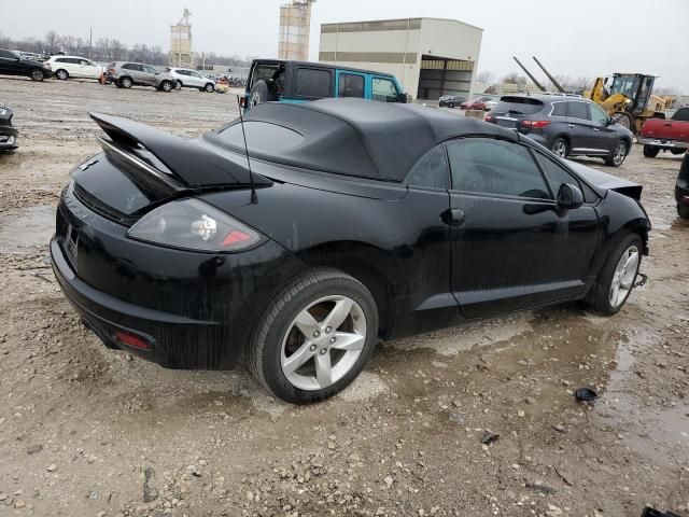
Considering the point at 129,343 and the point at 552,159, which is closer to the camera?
the point at 129,343

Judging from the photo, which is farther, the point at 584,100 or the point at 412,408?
the point at 584,100

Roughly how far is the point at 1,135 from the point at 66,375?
23.0 ft

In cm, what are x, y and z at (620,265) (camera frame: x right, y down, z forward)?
(216, 5, 428)

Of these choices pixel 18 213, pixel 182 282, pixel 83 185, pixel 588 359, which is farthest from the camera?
pixel 18 213

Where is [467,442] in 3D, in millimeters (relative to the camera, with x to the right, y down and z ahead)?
(603, 897, 2672)

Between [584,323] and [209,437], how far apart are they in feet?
9.90

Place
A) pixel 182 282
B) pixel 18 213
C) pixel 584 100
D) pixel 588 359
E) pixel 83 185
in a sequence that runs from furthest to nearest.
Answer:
1. pixel 584 100
2. pixel 18 213
3. pixel 588 359
4. pixel 83 185
5. pixel 182 282

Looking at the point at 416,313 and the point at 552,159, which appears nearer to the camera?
the point at 416,313

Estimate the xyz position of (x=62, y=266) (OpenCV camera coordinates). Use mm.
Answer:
(-1390, 40, 2699)

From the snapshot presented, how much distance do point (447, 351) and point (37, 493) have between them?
237cm

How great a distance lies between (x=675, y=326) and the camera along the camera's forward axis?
171 inches

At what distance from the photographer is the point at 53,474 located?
7.25 ft

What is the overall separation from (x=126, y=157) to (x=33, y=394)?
1248mm

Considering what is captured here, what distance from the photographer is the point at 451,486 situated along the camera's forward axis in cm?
237

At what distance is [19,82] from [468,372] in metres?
32.6

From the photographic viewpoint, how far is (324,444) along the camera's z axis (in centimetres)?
255

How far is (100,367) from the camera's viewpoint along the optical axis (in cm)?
295

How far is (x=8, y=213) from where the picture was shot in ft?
18.4

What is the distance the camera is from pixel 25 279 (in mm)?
3963

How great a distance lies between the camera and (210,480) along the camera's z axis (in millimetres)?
2268

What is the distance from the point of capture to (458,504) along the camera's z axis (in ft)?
7.45

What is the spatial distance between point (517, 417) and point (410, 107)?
1930 mm
